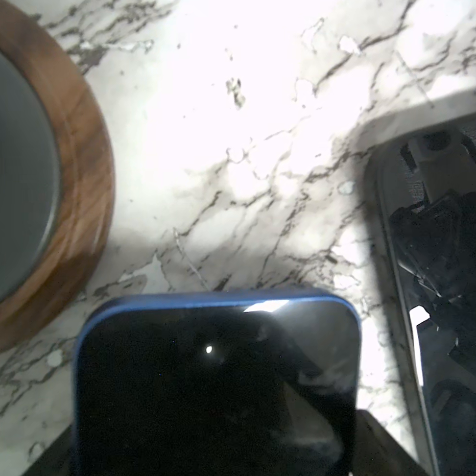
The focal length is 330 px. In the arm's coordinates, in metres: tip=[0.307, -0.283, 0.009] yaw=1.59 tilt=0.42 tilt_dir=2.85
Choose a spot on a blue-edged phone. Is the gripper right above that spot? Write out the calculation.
Blue-edged phone: at (216, 382)
Spot straight below the gripper: (218, 424)
Offset right in the picture: about -0.003 m
Offset up in the picture: about 0.021 m
Picture right, in the arm's axes = (cos(yaw), sin(yaw)) = (cos(1.59), sin(1.59)) = (-0.019, 1.000)
Picture up, in the arm's axes = (-sin(yaw), cos(yaw)) = (-1.000, -0.019)
Move = offset right * picture right + offset up * picture up = -0.003 * (-0.019, 1.000) + 0.021 * (-1.000, -0.019) = (-0.021, -0.003) m
Target = tip + move = (0.307, -0.283) + (-0.021, -0.003) = (0.286, -0.286) m
Length of the move = sqrt((-0.021)^2 + (-0.003)^2) = 0.021 m
Lined up (within 0.02 m)? 0.021 >= 0.02, so no
